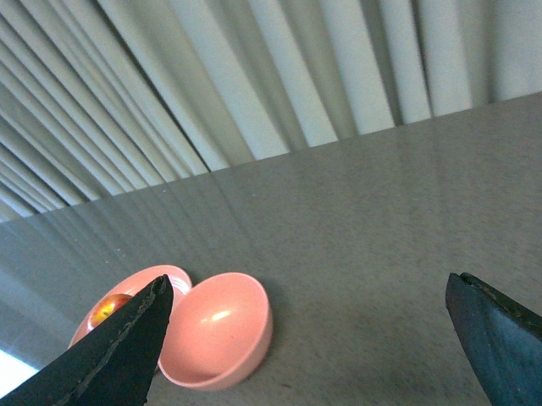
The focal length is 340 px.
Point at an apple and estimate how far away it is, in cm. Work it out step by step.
Location: (112, 302)
Edges: (87, 322), (123, 293)
Apparent span = sqrt((123 - 87)^2 + (322 - 293)^2) = 46 px
Real span: about 5.9 cm
Depth = focal length * real span / apparent span = 340 * 5.9 / 46 = 43.6 cm
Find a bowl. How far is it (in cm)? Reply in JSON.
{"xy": [217, 340], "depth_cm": 40.4}
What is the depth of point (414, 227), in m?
0.424
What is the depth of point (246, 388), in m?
0.349
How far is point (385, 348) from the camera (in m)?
0.325
